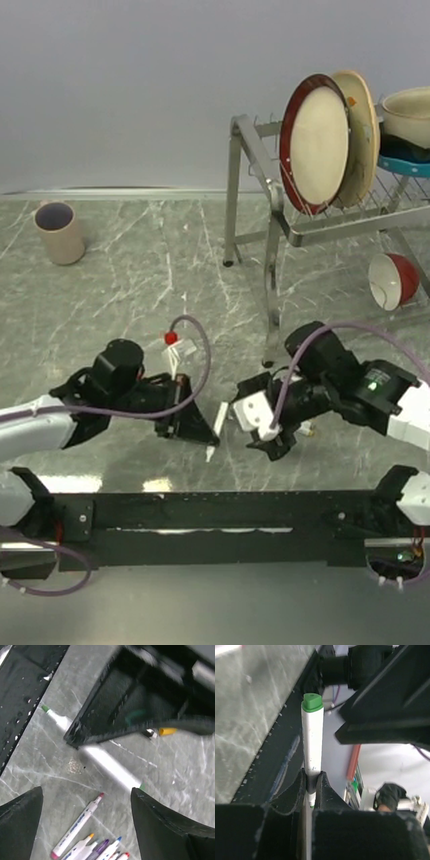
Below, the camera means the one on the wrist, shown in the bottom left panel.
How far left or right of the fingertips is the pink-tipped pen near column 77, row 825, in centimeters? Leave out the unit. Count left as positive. 1.6
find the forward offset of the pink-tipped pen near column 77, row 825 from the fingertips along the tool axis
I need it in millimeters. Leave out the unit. 37
